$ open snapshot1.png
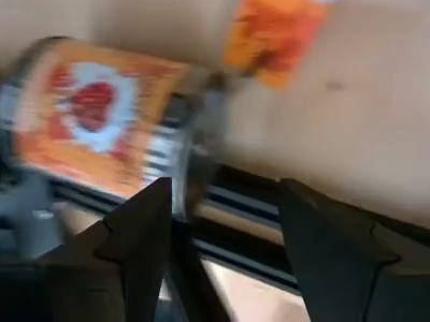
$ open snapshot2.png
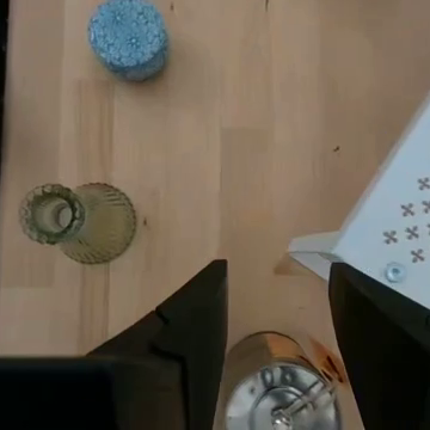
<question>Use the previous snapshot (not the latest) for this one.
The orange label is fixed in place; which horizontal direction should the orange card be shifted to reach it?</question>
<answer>left</answer>
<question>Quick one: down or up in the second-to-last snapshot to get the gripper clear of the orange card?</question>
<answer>down</answer>
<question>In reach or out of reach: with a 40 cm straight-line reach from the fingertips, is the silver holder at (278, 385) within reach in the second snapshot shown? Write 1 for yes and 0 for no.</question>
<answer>1</answer>
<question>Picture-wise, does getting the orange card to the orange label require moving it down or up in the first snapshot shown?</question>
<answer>down</answer>
